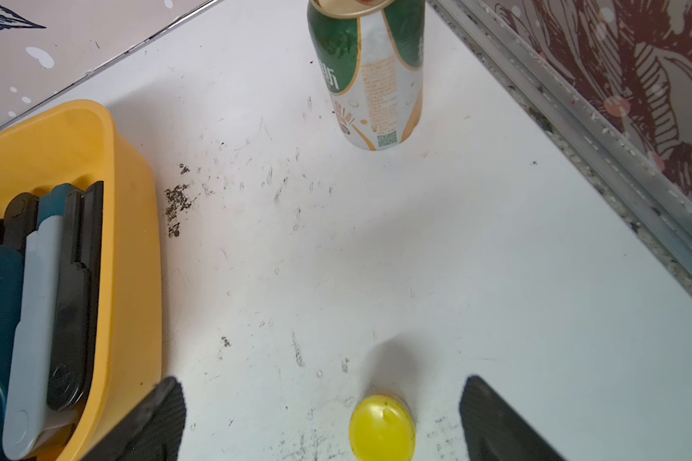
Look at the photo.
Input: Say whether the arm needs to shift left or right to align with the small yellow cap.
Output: right
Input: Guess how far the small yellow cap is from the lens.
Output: 16 cm
